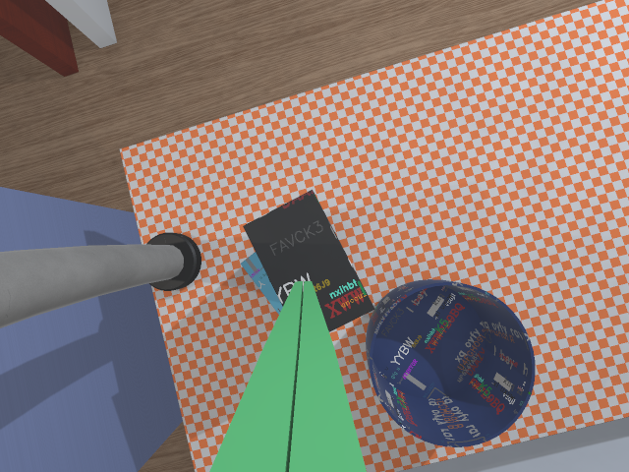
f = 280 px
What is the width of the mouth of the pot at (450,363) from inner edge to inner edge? Roughly 0.181 meters
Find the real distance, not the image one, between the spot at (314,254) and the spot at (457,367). Roughly 0.307 meters
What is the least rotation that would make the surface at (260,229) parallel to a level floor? Roughly 0°
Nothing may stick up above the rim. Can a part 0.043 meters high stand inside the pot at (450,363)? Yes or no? Yes
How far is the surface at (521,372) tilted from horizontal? Roughly 89°
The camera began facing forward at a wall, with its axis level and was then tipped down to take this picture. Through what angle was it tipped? Roughly 85°
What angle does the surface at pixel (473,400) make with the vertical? Roughly 6°
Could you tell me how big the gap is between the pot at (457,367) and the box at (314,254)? Roughly 0.031 meters
